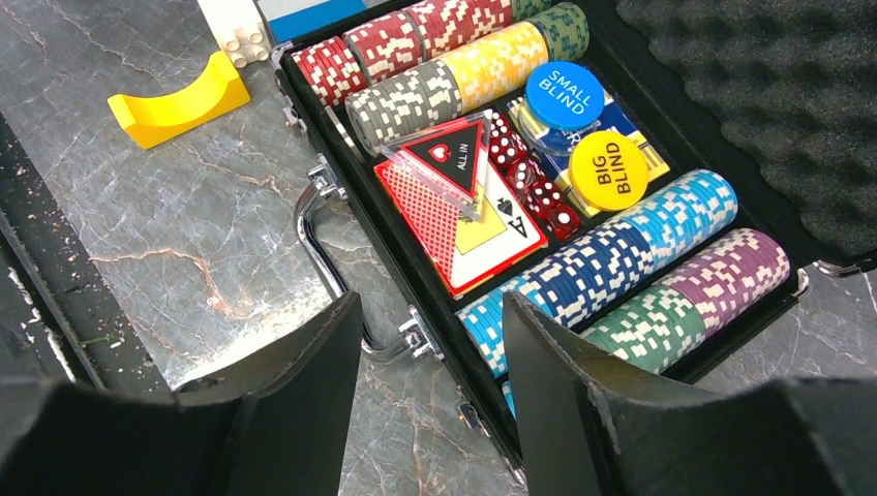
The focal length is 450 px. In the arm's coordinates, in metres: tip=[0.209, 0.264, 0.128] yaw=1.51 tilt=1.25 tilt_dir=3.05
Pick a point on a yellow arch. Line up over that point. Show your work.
Yellow arch: pixel (156, 118)
Spot straight below the gripper: (419, 341)
Error right in the image ≈ -0.166 m
Error up in the image ≈ 0.140 m
Image right, in the arm's axes = (cos(yaw), sin(yaw)) = (cos(1.51), sin(1.51)) = (0.061, 0.998)
Image up, in the arm's axes = (-sin(yaw), cos(yaw)) = (-0.998, 0.061)
Move = error right × image right + error up × image up = -0.166 × (0.061, 0.998) + 0.140 × (-0.998, 0.061) = (-0.150, -0.157) m
Target = tip + move = (0.209, 0.264) + (-0.150, -0.157) = (0.059, 0.107) m
Distance to move = √((-0.150)² + (-0.157)²) = 0.217 m
Lined up already (within 0.02 m)? 0.217 ≥ 0.02, so no
